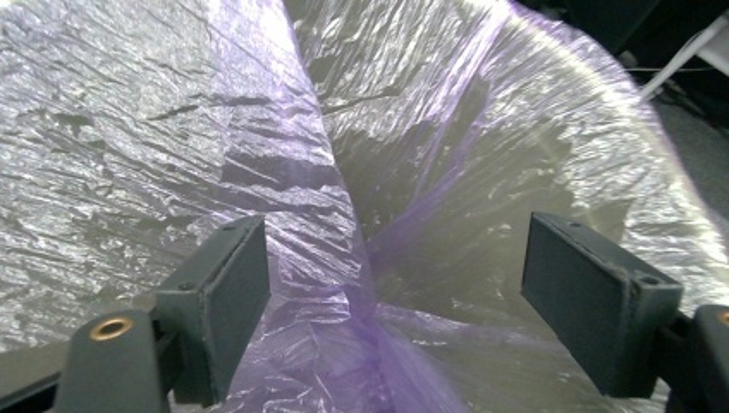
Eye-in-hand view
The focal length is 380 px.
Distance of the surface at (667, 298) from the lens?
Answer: 6 centimetres
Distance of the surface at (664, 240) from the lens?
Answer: 10 centimetres
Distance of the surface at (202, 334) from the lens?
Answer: 6 centimetres
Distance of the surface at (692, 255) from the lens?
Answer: 10 centimetres
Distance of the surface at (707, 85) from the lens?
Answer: 156 centimetres
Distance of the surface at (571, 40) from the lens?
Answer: 13 centimetres
